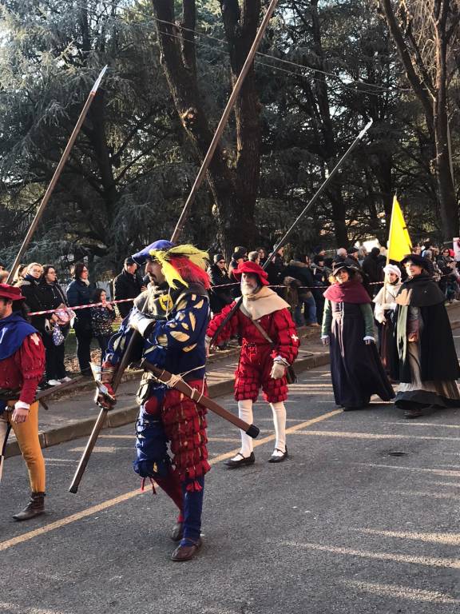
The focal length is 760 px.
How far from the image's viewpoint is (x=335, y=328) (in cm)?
923

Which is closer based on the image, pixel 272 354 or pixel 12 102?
pixel 272 354

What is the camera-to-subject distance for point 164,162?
70.9 ft

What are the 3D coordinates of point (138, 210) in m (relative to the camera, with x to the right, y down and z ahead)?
(-2.31, -2.43, 19.23)

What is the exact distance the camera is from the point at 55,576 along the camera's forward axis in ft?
14.5

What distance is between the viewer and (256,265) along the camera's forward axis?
23.2 feet

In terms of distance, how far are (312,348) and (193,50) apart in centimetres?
601

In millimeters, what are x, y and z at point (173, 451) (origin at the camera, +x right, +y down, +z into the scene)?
(-348, 890, 4703)

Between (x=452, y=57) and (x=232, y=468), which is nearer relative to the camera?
(x=232, y=468)

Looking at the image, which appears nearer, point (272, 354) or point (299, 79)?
point (272, 354)

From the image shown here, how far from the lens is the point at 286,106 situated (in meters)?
25.1

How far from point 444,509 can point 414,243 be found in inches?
1036

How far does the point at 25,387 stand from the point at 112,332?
258 inches

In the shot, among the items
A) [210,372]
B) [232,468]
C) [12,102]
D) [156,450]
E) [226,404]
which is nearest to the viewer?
[156,450]

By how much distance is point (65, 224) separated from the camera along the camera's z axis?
20.1 metres

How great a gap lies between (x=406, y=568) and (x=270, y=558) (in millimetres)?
786

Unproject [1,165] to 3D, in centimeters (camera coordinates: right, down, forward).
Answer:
(-571, -355, 1908)

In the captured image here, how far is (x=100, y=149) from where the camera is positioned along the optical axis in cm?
2181

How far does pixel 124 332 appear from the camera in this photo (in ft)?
16.0

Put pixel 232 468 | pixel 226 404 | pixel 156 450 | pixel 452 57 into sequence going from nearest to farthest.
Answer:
pixel 156 450 < pixel 232 468 < pixel 226 404 < pixel 452 57

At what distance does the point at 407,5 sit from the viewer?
2162cm

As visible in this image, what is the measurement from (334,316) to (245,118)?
6.76 metres

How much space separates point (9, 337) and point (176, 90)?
9654 mm
